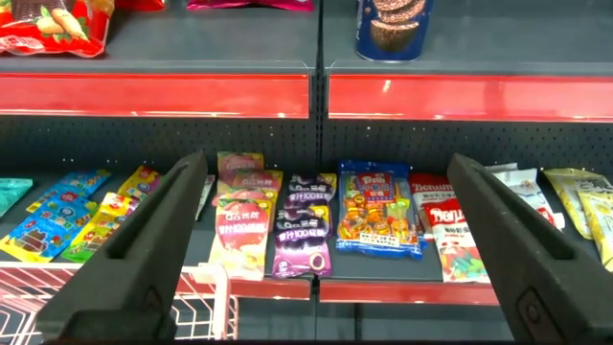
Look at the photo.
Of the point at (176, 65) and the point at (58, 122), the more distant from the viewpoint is the point at (58, 122).
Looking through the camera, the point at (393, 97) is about 27.7 cm away.
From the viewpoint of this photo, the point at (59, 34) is 30.6 cm away.
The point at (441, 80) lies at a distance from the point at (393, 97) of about 4.2 cm.
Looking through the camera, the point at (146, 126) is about 68.4 cm away.
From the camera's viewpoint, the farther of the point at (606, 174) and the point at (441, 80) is the point at (606, 174).
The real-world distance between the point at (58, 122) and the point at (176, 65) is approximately 58.2 cm.
